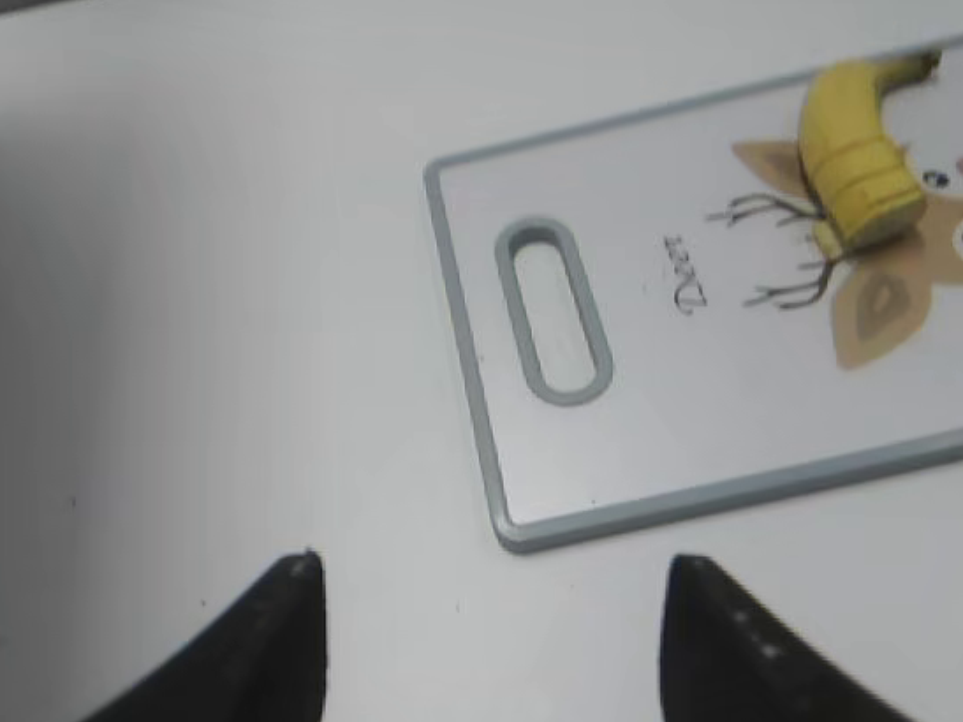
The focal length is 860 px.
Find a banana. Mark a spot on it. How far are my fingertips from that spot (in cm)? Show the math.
Where the fingertips would meet: pixel (492, 624), depth: about 12.0 cm
Banana: pixel (870, 196), depth: about 38.4 cm
Ahead = object depth - fingertip depth = 38.4 - 12.0 = 26.4 cm
Right of the fingertips: about 17.2 cm
Down from the fingertips: about -11.8 cm
Straight-line distance = sqrt(ahead^2 + right^2 + down^2) = sqrt(26.4^2 + 17.2^2 + (-11.8)^2) = 33.6 cm
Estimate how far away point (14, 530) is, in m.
0.379
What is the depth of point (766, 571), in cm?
33.6
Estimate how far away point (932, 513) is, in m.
0.343
